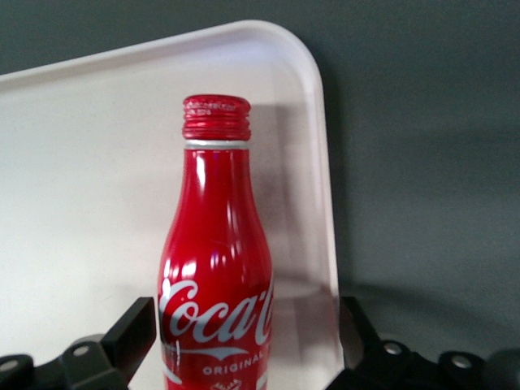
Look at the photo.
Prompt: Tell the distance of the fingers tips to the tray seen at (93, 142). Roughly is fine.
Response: About 13 cm

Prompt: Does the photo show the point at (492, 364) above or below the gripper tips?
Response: Below

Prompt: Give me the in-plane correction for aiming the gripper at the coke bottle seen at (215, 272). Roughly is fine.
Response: Left 1 cm / up 3 cm

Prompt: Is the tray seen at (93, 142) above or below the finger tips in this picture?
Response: Above

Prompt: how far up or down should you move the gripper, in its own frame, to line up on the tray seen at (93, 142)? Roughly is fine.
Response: Up 8 cm

